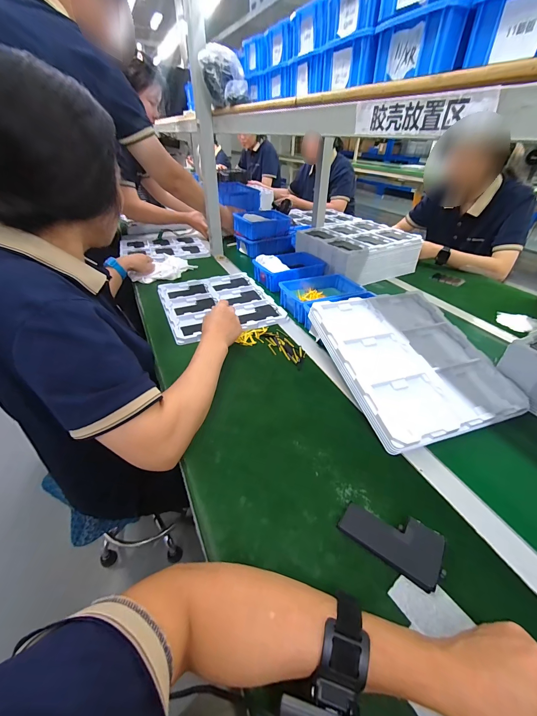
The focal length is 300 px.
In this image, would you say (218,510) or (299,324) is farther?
(299,324)

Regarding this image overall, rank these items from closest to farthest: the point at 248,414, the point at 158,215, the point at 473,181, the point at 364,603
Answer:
the point at 364,603
the point at 248,414
the point at 473,181
the point at 158,215

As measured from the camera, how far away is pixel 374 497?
1.288 ft

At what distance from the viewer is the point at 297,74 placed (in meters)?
0.59

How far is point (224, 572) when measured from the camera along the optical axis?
0.27 m

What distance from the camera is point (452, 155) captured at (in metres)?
1.06

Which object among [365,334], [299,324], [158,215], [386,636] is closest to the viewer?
[386,636]

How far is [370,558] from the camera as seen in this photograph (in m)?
0.34

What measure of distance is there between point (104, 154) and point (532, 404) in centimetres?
79.5

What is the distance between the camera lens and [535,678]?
8.22 inches

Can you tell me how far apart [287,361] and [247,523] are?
0.33m

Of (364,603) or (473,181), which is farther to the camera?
(473,181)

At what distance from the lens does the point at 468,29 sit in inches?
12.86

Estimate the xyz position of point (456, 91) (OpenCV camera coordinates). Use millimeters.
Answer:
(189, -268, 297)

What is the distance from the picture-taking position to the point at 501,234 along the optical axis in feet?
3.44

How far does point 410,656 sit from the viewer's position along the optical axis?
22.7 cm

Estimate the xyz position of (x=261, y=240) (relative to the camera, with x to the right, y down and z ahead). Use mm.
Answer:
(-25, -441, 1106)

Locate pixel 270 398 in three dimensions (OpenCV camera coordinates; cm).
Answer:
(0.4, 7.4, 53.7)

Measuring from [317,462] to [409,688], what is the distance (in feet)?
0.77

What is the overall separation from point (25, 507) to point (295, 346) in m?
1.21

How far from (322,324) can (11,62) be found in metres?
0.53

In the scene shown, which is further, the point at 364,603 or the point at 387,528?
the point at 387,528

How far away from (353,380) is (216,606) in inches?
14.10
